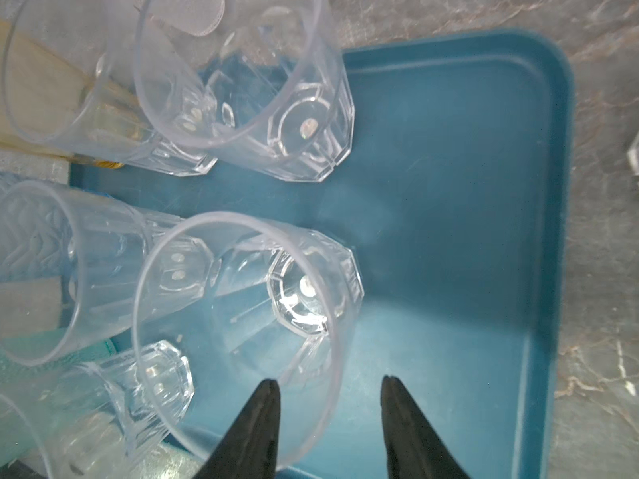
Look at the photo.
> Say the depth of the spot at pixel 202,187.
I'd estimate 212 mm.
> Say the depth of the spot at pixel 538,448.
I'd estimate 129 mm.
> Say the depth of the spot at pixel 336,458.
I'd estimate 175 mm.
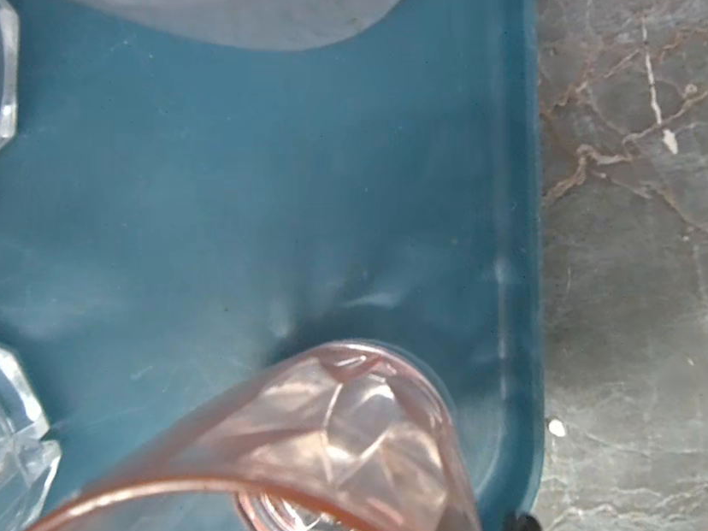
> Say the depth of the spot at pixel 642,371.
I'd estimate 143 mm.
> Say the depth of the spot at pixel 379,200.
I'd estimate 143 mm.
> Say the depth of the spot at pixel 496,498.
I'd estimate 148 mm.
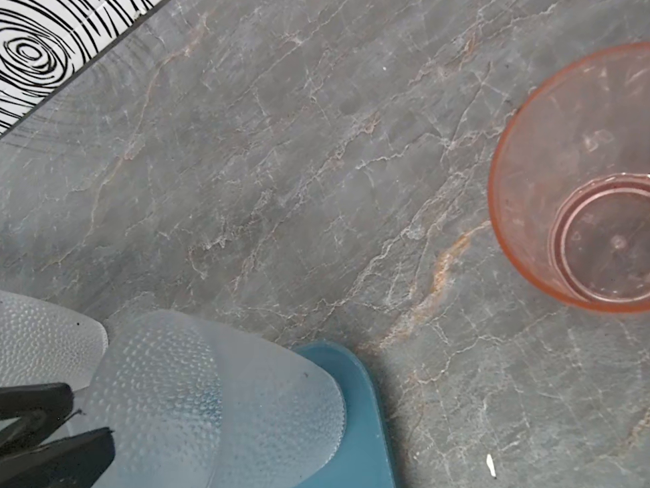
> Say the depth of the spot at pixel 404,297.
I'd estimate 231 mm.
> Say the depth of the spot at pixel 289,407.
I'd estimate 186 mm.
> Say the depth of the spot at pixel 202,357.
I'd estimate 163 mm.
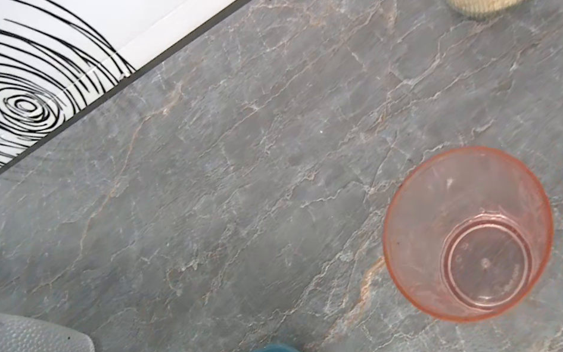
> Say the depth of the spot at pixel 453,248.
I'd estimate 226 mm.
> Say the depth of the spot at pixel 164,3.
I'd estimate 492 mm.
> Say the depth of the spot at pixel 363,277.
I'd estimate 261 mm.
